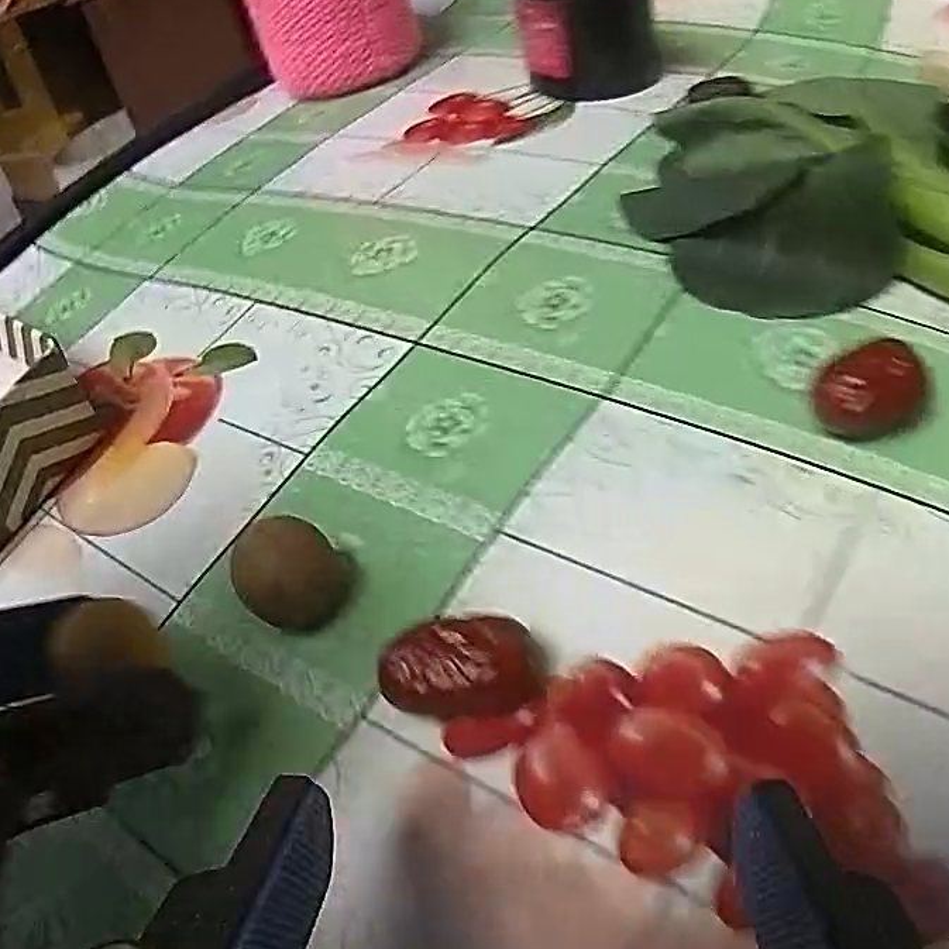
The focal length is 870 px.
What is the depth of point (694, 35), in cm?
35.0
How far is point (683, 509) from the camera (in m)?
0.179
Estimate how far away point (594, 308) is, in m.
0.225
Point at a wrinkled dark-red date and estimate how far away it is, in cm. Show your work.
Pixel: (460, 666)
Edge pixels: (376, 676), (548, 659)
Apparent span = √((548 − 376)² + (676 − 659)²) = 173 px
True span ≈ 3.1 cm
Distance from the camera = focal length × true span / apparent span = 870 × 3.1 / 173 = 15.6 cm
